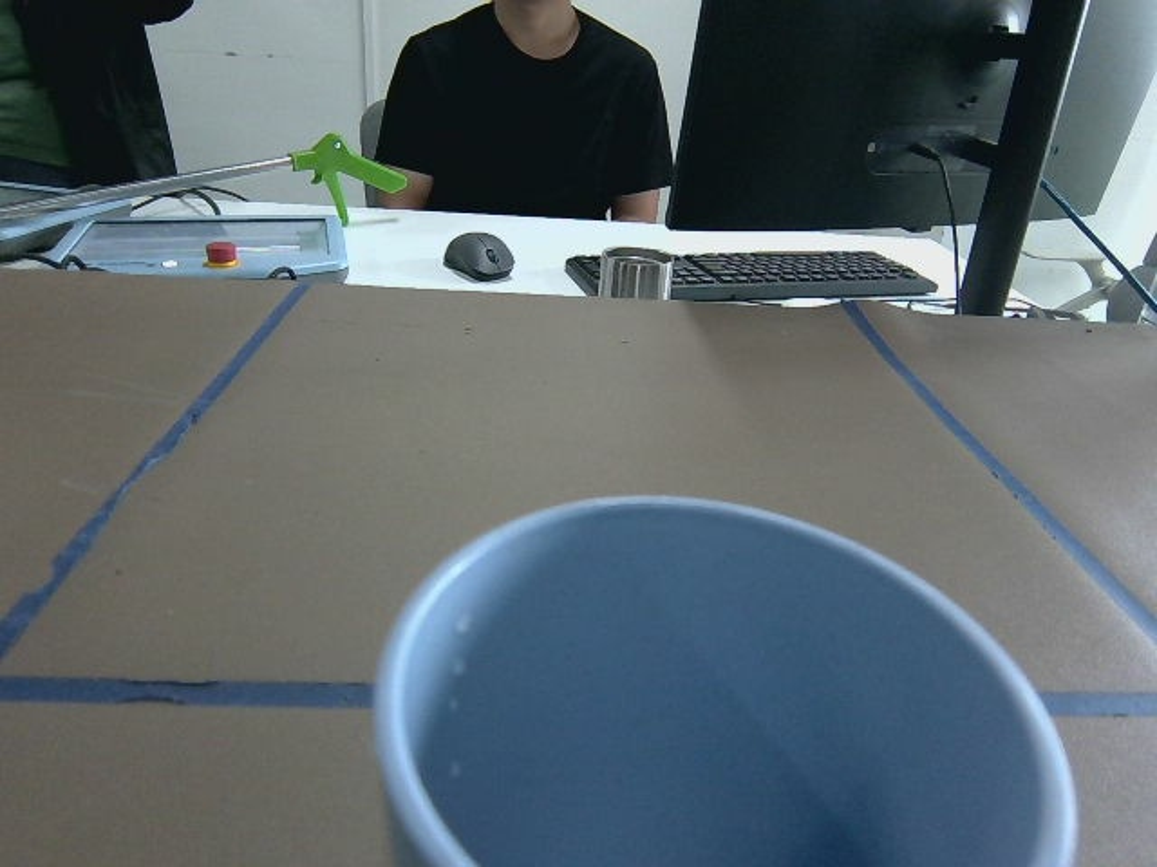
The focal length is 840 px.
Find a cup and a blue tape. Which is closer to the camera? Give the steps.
Cup: pixel (865, 694), depth ≈ 13.4 cm
Blue tape: pixel (26, 609), depth ≈ 28.0 cm
Compare the depths: 13.4 < 28.0
Closer to the camera: cup
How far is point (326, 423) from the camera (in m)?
0.41
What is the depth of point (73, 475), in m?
0.36
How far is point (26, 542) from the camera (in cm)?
31.2
